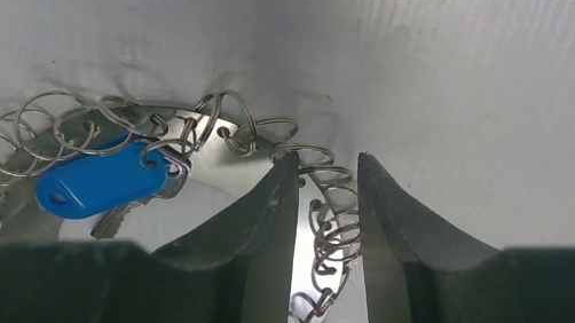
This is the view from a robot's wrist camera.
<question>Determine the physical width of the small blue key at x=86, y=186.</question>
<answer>2.0 cm</answer>
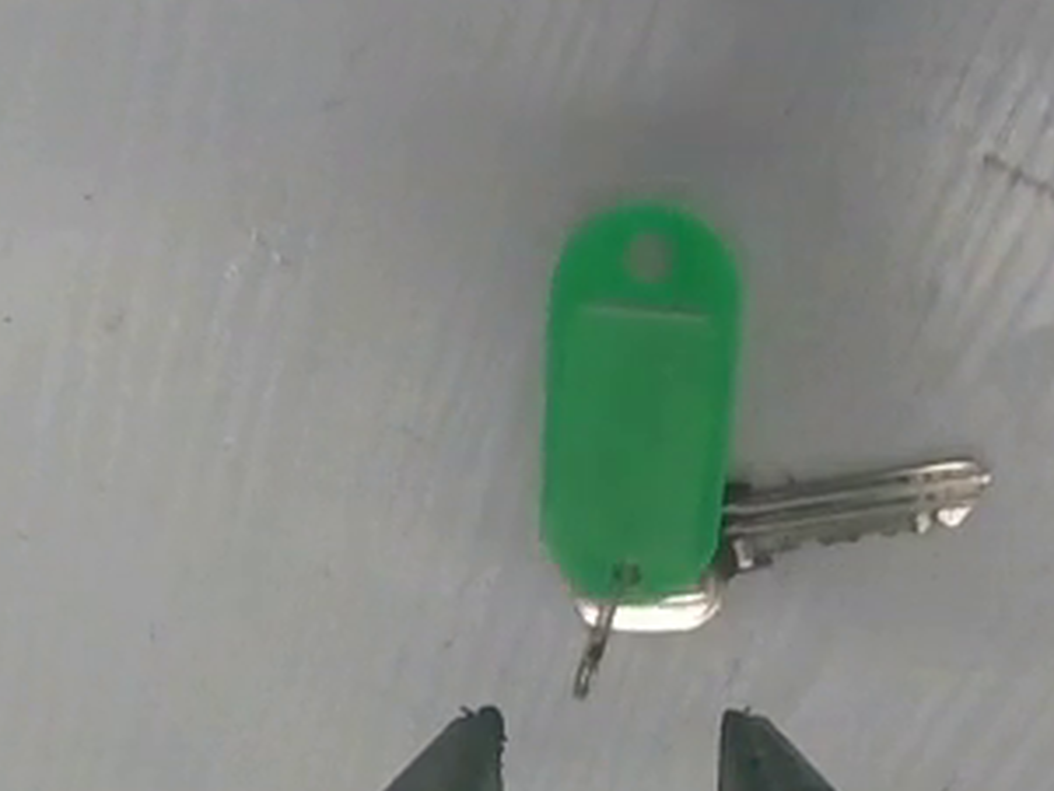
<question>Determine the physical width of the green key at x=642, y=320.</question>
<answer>2.2 cm</answer>
